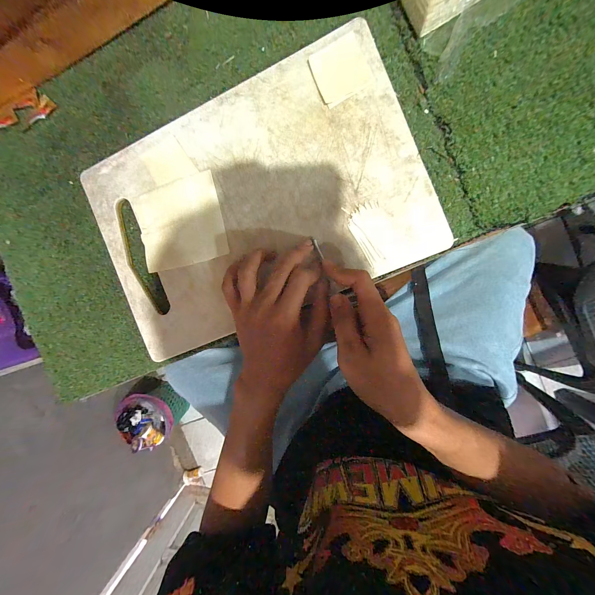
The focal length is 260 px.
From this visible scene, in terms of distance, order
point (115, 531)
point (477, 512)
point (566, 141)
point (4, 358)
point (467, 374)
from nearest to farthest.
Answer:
point (477, 512), point (566, 141), point (467, 374), point (4, 358), point (115, 531)

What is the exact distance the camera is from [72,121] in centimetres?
30.0

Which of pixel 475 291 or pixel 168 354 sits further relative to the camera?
pixel 475 291

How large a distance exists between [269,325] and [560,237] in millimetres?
1545

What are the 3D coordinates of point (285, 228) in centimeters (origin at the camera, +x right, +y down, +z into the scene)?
(-1.2, -7.1, 26.6)

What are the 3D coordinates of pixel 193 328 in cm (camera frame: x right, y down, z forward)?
(-11.8, 3.5, 29.1)

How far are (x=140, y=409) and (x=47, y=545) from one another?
2.152 ft

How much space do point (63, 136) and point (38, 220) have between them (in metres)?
0.106

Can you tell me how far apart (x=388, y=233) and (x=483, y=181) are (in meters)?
0.099

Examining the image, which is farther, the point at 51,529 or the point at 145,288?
the point at 51,529

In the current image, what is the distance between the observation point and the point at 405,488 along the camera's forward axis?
0.829 ft

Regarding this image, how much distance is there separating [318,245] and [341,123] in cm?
12.2

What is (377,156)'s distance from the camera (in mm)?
250

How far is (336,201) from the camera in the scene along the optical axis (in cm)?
25.7

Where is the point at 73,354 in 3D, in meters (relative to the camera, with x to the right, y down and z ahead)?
(-0.287, 0.073, 0.328)

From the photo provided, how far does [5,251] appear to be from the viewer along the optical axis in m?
0.325

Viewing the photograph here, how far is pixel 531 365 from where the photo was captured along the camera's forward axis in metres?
1.140

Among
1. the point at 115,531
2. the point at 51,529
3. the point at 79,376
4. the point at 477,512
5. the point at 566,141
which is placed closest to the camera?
the point at 477,512

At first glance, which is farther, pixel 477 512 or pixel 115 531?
pixel 115 531

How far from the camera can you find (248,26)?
27.0 cm

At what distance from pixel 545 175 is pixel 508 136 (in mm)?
50

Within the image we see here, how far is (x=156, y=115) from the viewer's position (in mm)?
289

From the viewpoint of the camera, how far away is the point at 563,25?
0.229 m
